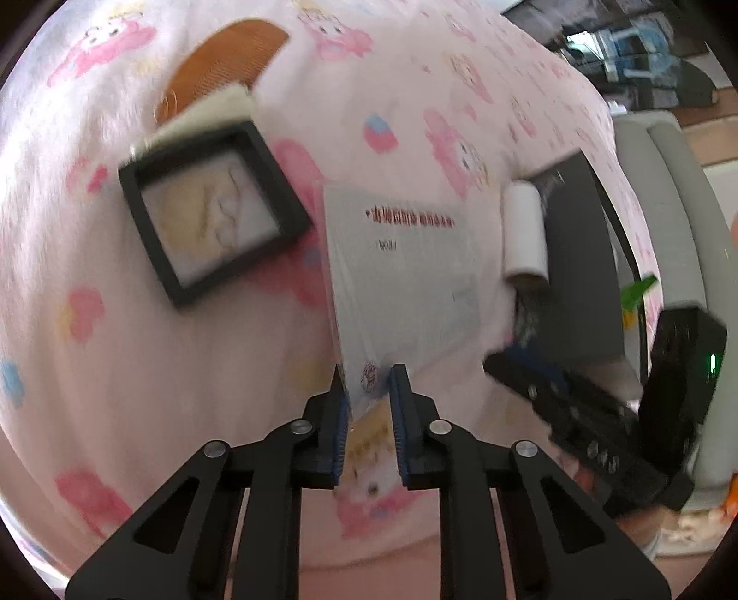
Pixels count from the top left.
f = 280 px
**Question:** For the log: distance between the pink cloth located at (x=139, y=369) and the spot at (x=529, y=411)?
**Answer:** Straight line: 11.4 inches.

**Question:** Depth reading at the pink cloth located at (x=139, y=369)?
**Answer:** It's roughly 3.1 inches from the lens.

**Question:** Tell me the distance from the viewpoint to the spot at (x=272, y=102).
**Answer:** Close to 4.7 inches.

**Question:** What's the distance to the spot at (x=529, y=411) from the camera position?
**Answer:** 8.7 inches, roughly.

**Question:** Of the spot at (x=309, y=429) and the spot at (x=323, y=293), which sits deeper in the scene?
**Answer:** The spot at (x=323, y=293), it's more distant.

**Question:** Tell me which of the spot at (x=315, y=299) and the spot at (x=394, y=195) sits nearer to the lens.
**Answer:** The spot at (x=315, y=299) is nearer.

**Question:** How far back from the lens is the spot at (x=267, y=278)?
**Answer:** Approximately 4.5 inches.

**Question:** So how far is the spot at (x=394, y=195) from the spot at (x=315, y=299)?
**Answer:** My estimate is 3.1 inches.

